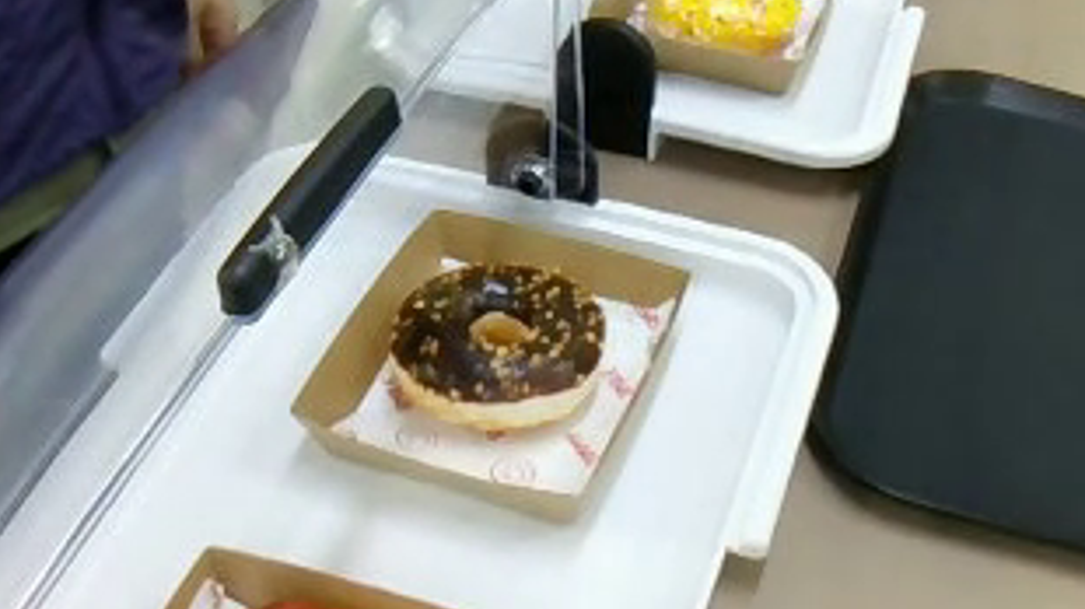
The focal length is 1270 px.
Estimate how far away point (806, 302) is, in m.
0.578
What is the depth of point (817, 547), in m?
0.511
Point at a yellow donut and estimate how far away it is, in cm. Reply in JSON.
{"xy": [726, 1], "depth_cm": 73.3}
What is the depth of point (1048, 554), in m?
0.507
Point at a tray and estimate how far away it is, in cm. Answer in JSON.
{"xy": [1083, 362], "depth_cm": 58.7}
